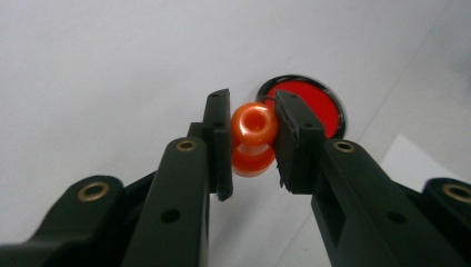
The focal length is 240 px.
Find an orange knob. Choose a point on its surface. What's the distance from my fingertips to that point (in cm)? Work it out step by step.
Where the fingertips would meet: pixel (246, 123), depth ≈ 10.8 cm
Orange knob: pixel (253, 122), depth ≈ 10.6 cm
Forward = object depth − fingertip depth = 10.6 − 10.8 = -0.2 cm
Right of the fingertips ≈ 0.3 cm
Down from the fingertips ≈ 0.0 cm
Straight-line distance = √(forward² + right² + down²) = √((-0.2)² + 0.3² + 0.0²) = 0.4 cm
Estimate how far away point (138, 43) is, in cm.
19.9
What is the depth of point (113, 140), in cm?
15.4
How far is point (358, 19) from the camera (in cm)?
26.7
